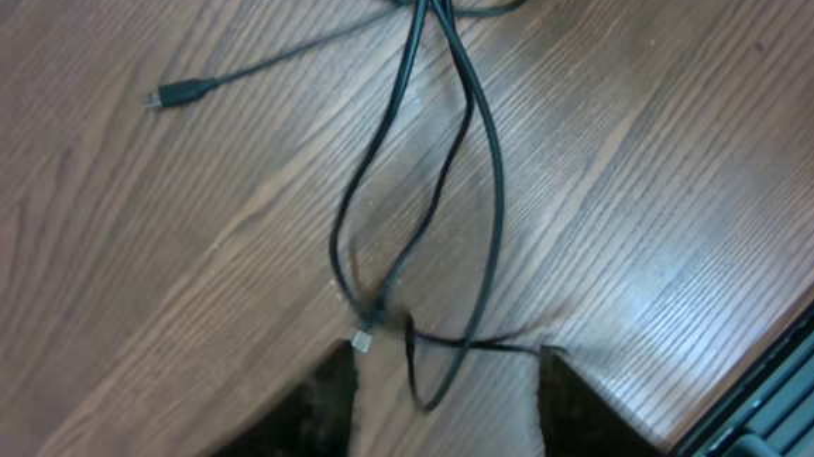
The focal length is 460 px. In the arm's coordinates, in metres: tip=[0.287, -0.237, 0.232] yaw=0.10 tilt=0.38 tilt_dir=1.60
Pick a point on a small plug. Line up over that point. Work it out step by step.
Small plug: at (174, 95)
Spot straight below the gripper: (442, 224)
Offset right in the picture ≈ -0.188 m
Offset up in the picture ≈ 0.090 m
Picture right, in the arm's axes = (cos(yaw), sin(yaw)) = (cos(0.10), sin(0.10)) = (0.995, 0.100)
Picture up, in the arm's axes = (-sin(yaw), cos(yaw)) = (-0.100, 0.995)
Move = offset right × picture right + offset up × picture up = -0.188 × (0.995, 0.100) + 0.090 × (-0.100, 0.995) = (-0.196, 0.071) m
Goal = tip + move = (0.287, -0.237) + (-0.196, 0.071) = (0.091, -0.166) m
Length of the move = √((-0.196)² + 0.071²) = 0.208 m
Lined up to begin with (within 0.02 m)? 0.208 ≥ 0.02, so no
